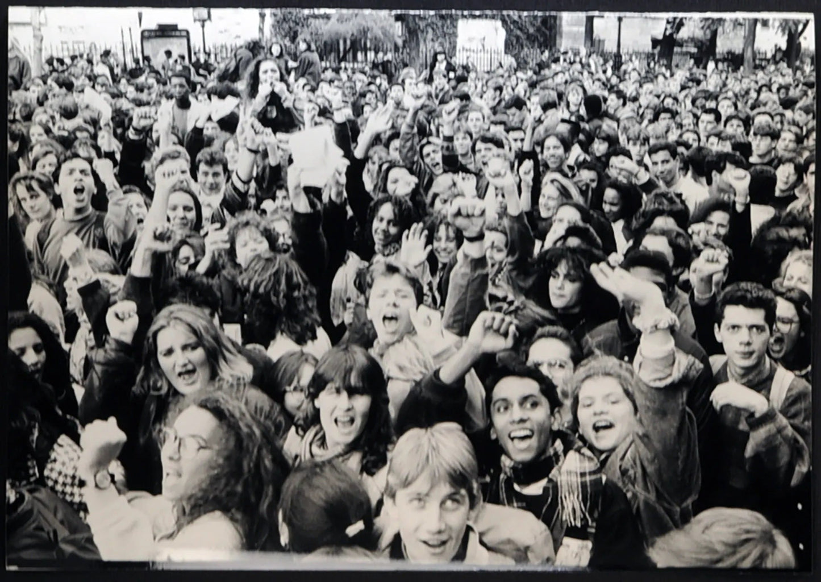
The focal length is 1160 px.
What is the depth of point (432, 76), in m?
3.26
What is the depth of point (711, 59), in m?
3.27
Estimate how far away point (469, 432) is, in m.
3.24
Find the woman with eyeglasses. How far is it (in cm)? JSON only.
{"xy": [193, 482], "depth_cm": 323.0}
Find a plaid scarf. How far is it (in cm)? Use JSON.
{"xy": [566, 482], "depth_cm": 323.0}
